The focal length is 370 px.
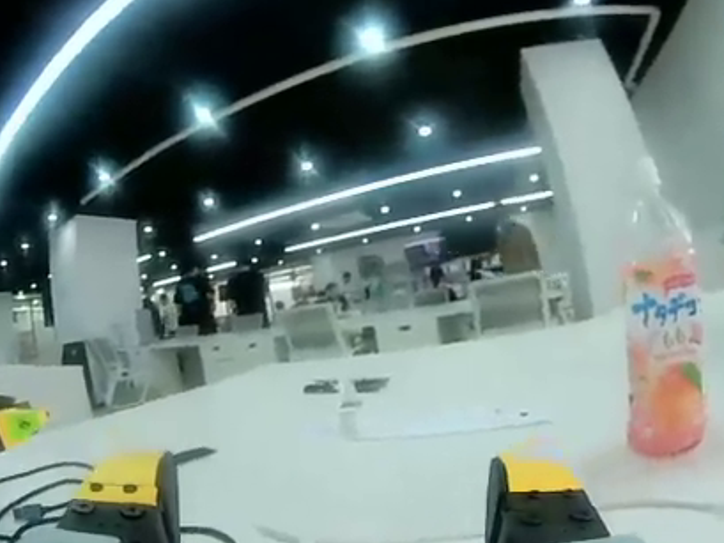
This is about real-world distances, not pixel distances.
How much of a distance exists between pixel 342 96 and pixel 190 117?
1.427 meters

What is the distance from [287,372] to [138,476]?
2.747 feet

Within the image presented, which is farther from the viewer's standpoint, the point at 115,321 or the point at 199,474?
the point at 115,321

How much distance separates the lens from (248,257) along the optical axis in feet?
15.772

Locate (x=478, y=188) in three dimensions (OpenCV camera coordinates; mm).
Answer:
(1536, -1090, 4681)

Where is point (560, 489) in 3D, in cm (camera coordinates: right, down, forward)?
(5.2, 5.5, 7.5)

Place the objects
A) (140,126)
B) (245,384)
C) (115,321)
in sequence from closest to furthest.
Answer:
(245,384)
(140,126)
(115,321)

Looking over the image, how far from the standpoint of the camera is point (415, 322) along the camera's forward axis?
88.57 inches

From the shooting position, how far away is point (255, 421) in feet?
1.564

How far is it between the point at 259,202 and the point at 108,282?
2238 mm

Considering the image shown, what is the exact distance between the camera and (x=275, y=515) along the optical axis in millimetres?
221

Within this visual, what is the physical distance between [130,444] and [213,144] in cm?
378.1

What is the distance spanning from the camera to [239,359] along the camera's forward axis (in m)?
2.616

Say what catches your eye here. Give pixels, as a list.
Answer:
- orange drink bottle (664,351)

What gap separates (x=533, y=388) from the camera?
415 mm

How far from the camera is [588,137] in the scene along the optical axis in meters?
2.148

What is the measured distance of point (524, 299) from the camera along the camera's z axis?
1885mm

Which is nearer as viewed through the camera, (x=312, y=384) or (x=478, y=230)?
(x=312, y=384)
